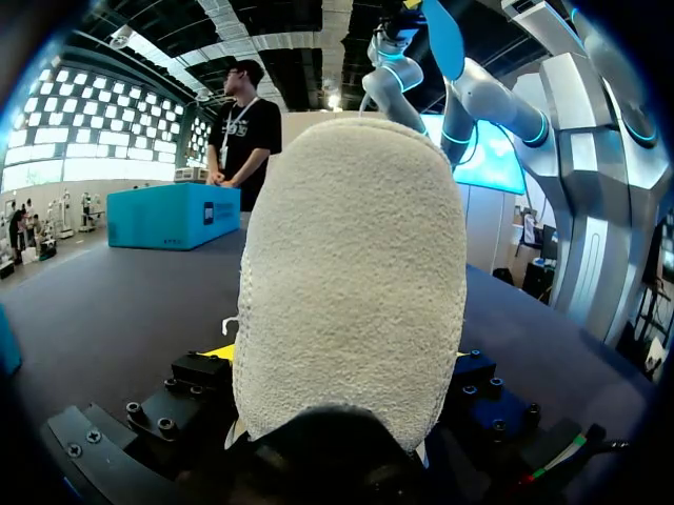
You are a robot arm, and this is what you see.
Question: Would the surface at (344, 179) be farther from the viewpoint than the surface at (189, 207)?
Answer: Nope.

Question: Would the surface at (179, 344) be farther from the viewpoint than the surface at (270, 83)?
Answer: Nope.

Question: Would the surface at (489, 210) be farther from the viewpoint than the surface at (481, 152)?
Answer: Yep.

